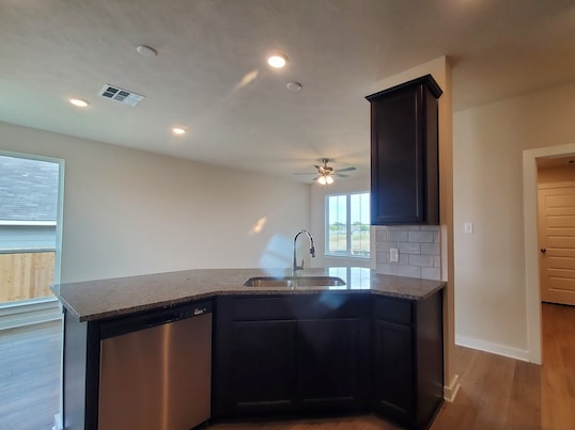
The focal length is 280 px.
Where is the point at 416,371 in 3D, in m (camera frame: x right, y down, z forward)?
(0.81, 0.98, 1.69)

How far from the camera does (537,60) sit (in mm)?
2128

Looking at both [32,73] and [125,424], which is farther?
[32,73]

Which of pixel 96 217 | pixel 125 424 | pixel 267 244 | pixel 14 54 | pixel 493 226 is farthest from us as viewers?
pixel 267 244

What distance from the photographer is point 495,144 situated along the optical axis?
287 cm

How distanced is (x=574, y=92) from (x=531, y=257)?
1566mm

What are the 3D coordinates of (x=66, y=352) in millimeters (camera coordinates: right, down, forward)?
(-1296, 816, 1693)

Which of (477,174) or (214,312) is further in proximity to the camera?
(477,174)

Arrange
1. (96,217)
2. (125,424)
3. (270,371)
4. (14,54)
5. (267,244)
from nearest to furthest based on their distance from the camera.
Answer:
(125,424), (270,371), (14,54), (96,217), (267,244)

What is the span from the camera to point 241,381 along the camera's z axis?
6.08 ft

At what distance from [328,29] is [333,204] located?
19.3 ft

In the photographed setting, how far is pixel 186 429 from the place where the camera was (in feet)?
5.62

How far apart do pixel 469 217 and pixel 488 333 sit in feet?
4.12

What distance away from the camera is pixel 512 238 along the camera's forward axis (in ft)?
8.97

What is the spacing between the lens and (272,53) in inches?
84.4

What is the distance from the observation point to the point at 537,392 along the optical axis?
2121mm

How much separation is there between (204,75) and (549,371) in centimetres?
408

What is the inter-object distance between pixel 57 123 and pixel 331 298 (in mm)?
4132

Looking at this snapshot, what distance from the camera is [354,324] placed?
1892 mm

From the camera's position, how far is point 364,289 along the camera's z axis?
1.84 m

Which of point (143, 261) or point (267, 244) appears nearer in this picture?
point (143, 261)

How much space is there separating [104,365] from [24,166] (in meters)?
3.94

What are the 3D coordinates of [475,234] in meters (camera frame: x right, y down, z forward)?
(2.08, 0.22, 2.98)
